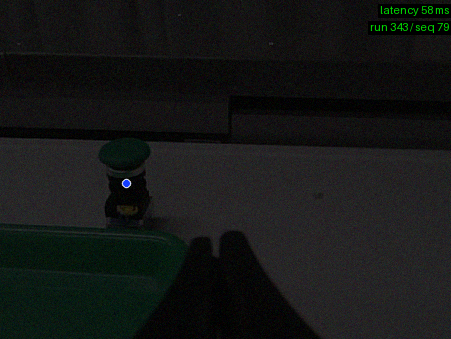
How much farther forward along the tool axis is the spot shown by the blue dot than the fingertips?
25.1 cm
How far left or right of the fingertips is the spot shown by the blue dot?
left by 6.8 cm
